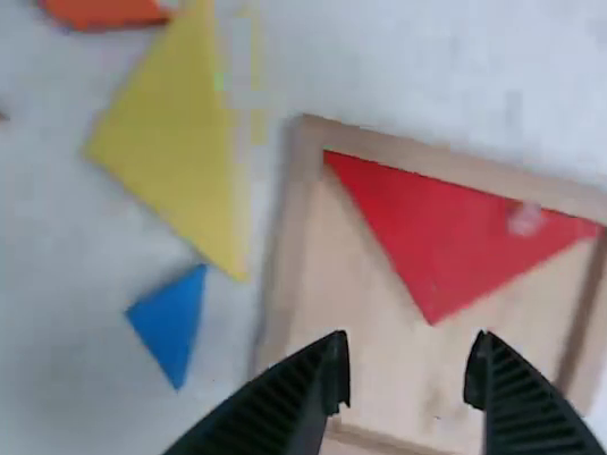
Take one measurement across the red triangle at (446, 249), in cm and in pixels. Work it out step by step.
Physical span ≈ 4.7 cm
Endpoints: (427, 321), (464, 186)
Span in pixels = sqrt((464 - 427)^2 + (321 - 186)^2) = 140 px
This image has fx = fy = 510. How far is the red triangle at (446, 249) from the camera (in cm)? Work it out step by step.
Depth = focal length * physical span / span in pixels = 510 * 4.7 / 140 = 17.1 cm
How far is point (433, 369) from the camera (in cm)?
18.6
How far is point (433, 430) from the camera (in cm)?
19.2
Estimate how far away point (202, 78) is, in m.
0.161
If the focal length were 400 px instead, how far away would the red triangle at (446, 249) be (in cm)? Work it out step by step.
Depth = focal length * physical span / span in pixels = 400 * 4.7 / 140 = 13.4 cm
